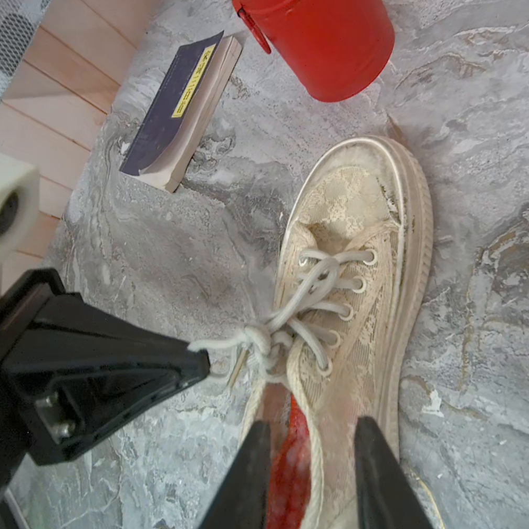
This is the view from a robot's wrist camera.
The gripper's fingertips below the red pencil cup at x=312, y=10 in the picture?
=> Yes
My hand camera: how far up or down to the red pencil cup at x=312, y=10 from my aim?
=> Up by 11.1 cm
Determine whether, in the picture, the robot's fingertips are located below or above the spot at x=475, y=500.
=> Above
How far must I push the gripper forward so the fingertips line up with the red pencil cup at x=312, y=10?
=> Approx. 22.2 cm
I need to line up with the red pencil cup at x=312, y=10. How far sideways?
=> Left by 0.4 cm
